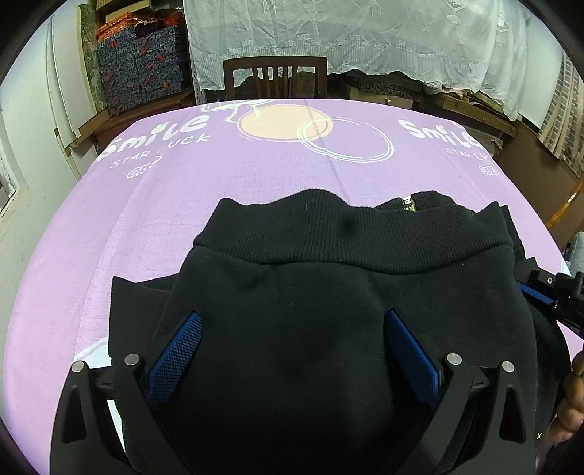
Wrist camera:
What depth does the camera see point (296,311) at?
Point (296,311) has a depth from the camera of 0.117 m.
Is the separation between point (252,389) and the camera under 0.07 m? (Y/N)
N.
